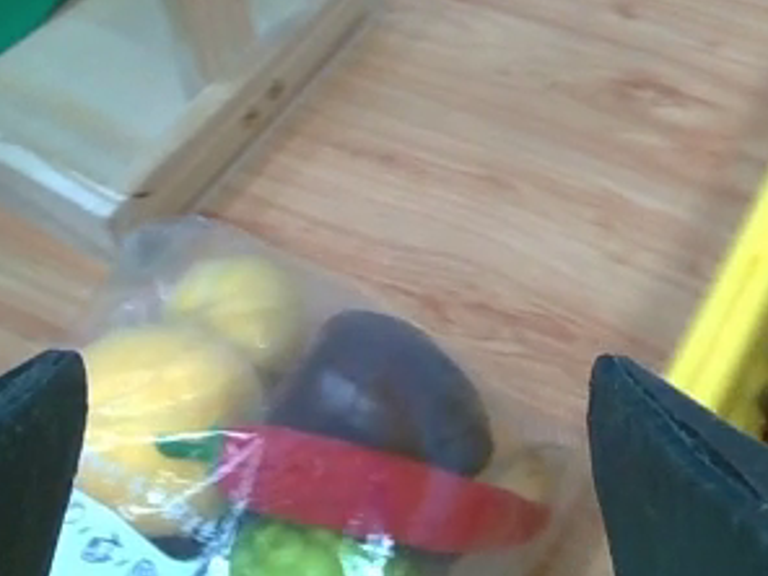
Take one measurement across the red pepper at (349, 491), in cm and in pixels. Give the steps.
Real size ≈ 2.8 cm
Edge pixels: (341, 529), (360, 448)
Apparent size = √((360 - 341)² + (529 - 448)²) = 83 px
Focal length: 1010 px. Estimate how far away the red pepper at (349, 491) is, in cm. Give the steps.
Depth = focal length · real size / apparent size = 1010 · 2.8 / 83 = 34.1 cm
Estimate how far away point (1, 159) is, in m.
0.51
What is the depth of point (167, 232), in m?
0.48
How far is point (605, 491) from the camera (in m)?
0.14
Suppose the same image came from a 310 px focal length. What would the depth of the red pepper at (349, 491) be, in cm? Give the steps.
Depth = focal length · real size / apparent size = 310 · 2.8 / 83 = 10.5 cm
